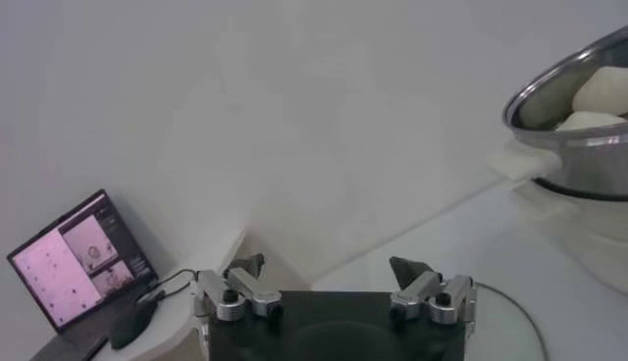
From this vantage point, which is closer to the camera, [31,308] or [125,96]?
[125,96]

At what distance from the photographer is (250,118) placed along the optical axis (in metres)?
0.685

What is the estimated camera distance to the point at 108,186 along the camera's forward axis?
0.759 meters

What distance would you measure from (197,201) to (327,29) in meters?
0.470

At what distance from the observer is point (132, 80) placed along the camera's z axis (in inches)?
26.75

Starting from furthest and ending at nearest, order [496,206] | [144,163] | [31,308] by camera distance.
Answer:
[31,308] → [144,163] → [496,206]

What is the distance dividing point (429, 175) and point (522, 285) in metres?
0.300

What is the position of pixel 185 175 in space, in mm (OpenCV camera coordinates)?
(-296, -15, 736)

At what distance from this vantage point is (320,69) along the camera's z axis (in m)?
0.644

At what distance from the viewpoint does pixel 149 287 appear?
0.737m

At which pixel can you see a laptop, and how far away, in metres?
(84, 260), 0.784 metres

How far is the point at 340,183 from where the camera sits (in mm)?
714

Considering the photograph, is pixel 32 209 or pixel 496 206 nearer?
pixel 496 206

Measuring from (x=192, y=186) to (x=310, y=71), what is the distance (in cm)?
37.2

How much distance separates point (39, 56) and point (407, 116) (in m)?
0.785

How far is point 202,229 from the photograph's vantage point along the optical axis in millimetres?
773

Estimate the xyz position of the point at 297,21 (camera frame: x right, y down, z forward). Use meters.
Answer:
(-0.034, -0.310, 0.620)

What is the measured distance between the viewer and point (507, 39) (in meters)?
0.600
